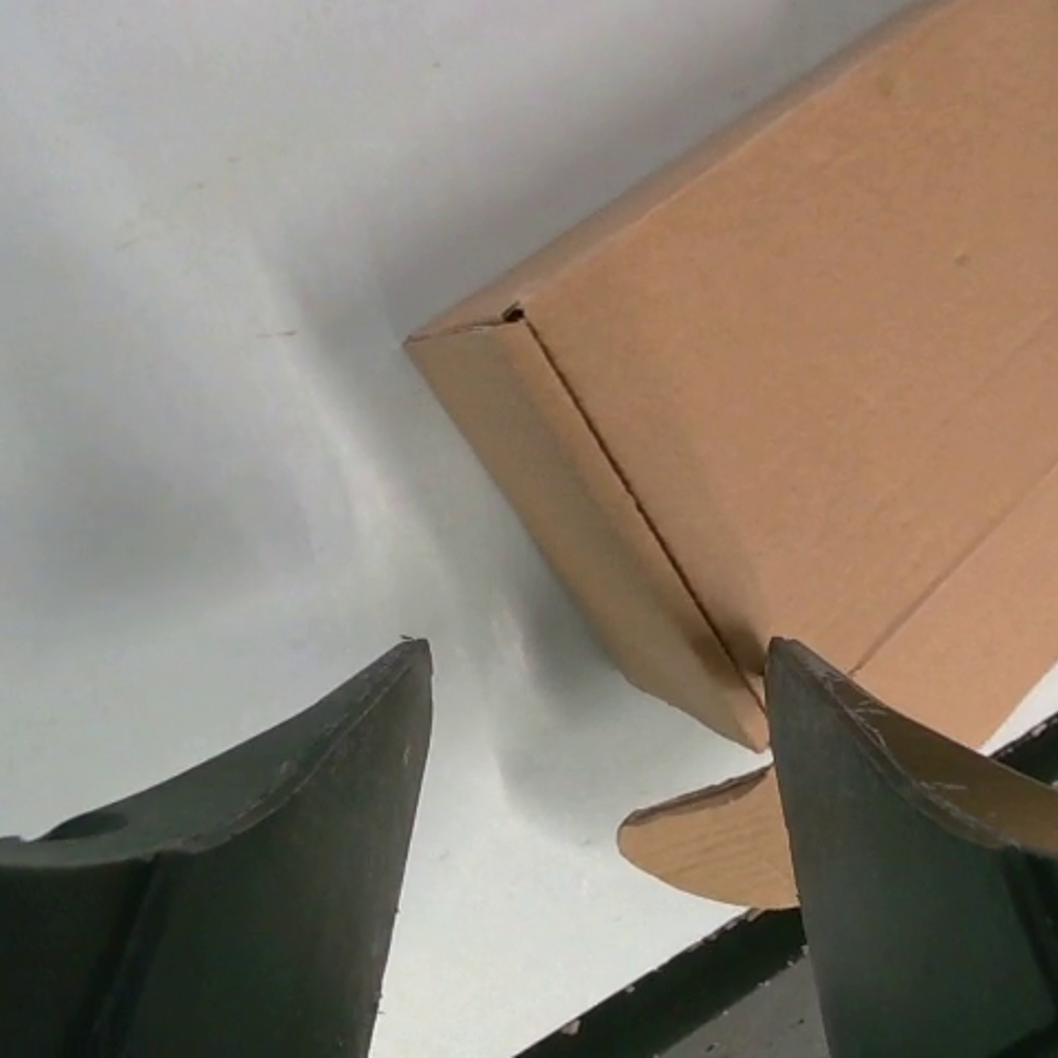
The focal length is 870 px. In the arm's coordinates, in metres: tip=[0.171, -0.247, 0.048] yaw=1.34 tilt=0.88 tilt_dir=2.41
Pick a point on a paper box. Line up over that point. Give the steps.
Paper box: pixel (884, 375)
Spot straight below the gripper: (498, 608)
Error right in the picture ≈ 0.056 m
Error up in the picture ≈ 0.047 m
Picture right, in the arm's axes = (cos(yaw), sin(yaw)) = (cos(1.34), sin(1.34)) = (0.229, 0.973)
Picture up, in the arm's axes = (-sin(yaw), cos(yaw)) = (-0.973, 0.229)
Move = error right × picture right + error up × picture up = 0.056 × (0.229, 0.973) + 0.047 × (-0.973, 0.229) = (-0.033, 0.065) m
Target = tip + move = (0.171, -0.247) + (-0.033, 0.065) = (0.138, -0.182) m
Distance to move = √((-0.033)² + 0.065²) = 0.073 m
Already lined up (within 0.02 m)? 0.073 ≥ 0.02, so no
